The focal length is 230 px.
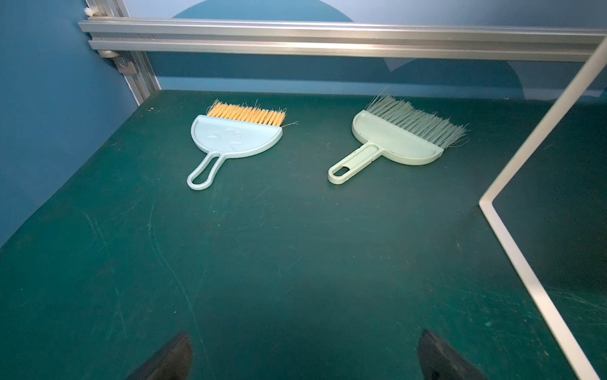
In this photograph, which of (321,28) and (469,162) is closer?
(469,162)

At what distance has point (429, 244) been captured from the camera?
7.86 inches

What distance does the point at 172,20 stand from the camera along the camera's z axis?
322 millimetres

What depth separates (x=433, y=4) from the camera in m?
0.33

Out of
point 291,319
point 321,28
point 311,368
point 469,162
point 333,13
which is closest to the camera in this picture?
point 311,368

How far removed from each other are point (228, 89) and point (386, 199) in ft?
1.07

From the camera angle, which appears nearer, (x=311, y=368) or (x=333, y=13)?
(x=311, y=368)

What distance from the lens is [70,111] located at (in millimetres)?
310

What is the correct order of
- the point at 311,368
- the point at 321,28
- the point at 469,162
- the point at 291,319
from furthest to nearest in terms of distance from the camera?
the point at 321,28 > the point at 469,162 > the point at 291,319 > the point at 311,368

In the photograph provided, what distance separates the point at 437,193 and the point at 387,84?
0.21 m

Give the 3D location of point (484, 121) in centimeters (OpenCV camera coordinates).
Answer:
(26.1, -9.2, 33.2)

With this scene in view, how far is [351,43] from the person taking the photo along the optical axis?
31.9cm

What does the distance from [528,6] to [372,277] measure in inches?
16.34

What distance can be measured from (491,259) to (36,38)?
1.741ft

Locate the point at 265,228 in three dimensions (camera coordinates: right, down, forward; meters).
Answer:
(-0.036, 0.034, 0.212)

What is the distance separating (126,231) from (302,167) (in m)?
0.18

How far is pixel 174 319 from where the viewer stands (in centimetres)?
16.0

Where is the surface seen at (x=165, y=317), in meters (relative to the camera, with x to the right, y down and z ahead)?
(-0.100, 0.087, 0.161)

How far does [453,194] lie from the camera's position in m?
0.24

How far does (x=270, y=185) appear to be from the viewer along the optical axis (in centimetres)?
24.8

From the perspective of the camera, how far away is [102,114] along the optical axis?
350 mm

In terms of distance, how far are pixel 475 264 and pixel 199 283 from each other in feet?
0.75
